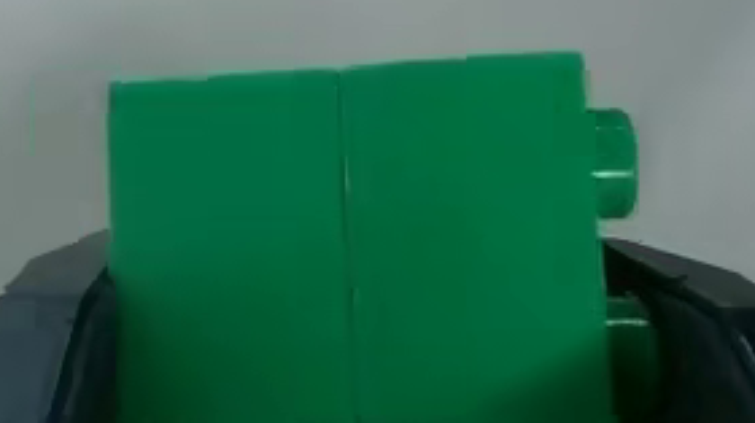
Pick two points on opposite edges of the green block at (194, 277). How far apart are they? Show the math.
True size ≈ 1.9 cm
Endpoints: (113, 282), (345, 270)
Size in the image = √((345 − 113)² + (282 − 270)²) = 232 px
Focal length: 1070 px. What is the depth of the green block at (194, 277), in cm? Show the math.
Depth = focal length × true size ÷ size in the image = 1070 × 1.9 ÷ 232 = 8.8 cm
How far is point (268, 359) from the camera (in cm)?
8.4
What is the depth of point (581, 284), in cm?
8.3
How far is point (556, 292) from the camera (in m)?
0.08
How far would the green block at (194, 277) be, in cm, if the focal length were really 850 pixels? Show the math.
Depth = focal length × true size ÷ size in the image = 850 × 1.9 ÷ 232 = 7.0 cm
